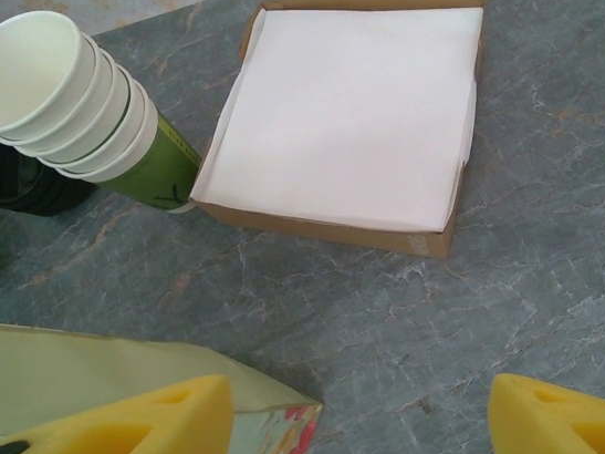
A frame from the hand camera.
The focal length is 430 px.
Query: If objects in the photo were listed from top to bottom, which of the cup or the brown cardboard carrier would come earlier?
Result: the cup
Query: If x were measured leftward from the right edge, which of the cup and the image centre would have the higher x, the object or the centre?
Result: the object
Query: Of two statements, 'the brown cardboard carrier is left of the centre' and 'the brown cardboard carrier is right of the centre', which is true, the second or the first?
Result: the second
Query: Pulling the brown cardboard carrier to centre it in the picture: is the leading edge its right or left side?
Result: left
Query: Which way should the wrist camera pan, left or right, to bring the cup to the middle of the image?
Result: left
